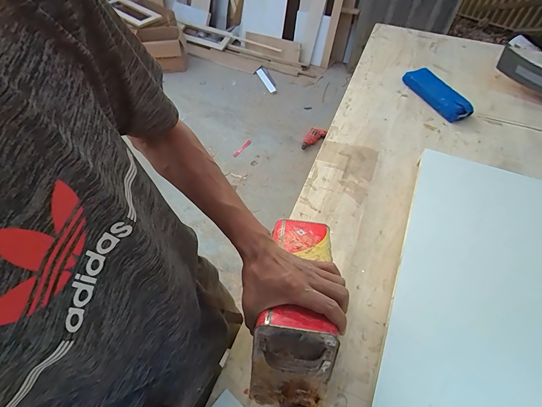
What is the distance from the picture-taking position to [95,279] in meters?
0.222

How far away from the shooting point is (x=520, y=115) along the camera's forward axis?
38.58 inches

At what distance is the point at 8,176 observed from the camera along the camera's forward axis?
0.154 meters

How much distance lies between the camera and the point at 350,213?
2.481 ft

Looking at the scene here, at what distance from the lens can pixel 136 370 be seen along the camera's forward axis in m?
0.303

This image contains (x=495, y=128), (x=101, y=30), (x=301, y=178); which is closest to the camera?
(x=101, y=30)

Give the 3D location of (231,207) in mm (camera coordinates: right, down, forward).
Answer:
(-54, 5, 397)

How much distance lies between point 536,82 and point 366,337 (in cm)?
117.9

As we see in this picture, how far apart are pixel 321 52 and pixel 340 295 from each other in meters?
2.389

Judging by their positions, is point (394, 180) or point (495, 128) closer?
point (394, 180)

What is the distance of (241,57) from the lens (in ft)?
8.330

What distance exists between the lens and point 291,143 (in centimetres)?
200.5

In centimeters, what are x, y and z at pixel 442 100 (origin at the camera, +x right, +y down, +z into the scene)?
(57.9, -35.0, 97.9)

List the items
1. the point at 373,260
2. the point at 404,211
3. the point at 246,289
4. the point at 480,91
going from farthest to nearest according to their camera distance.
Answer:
the point at 480,91 → the point at 404,211 → the point at 373,260 → the point at 246,289

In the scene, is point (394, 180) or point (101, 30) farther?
point (394, 180)

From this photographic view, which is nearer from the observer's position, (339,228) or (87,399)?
(87,399)

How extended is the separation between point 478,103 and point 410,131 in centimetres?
31.4

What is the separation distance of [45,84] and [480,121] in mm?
1170

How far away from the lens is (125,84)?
283mm

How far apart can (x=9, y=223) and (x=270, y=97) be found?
2377 millimetres

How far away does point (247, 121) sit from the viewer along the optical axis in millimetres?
2190

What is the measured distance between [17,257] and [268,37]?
2731mm

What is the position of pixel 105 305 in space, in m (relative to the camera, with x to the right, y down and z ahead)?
(-0.133, 0.082, 0.234)
